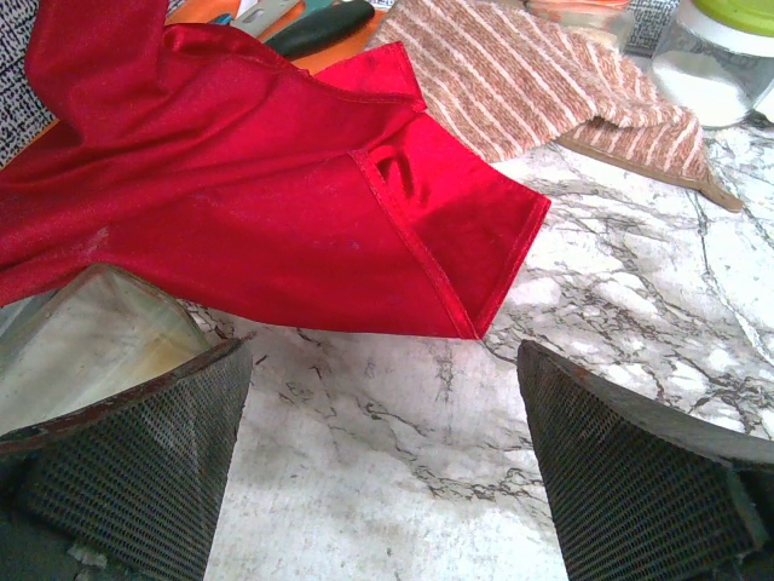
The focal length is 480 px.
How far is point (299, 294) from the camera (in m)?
0.212
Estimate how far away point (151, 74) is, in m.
0.302
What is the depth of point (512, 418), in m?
0.221
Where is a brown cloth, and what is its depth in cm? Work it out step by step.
Pixel: (512, 81)
Opposite edges: (379, 29), (711, 175)
Apparent span = √((711 − 379)² + (175 − 29)²) = 363 px
True span ≈ 25.3 cm
Distance from the camera = focal length × true span ÷ apparent span = 480 × 25.3 ÷ 363 = 33.5 cm
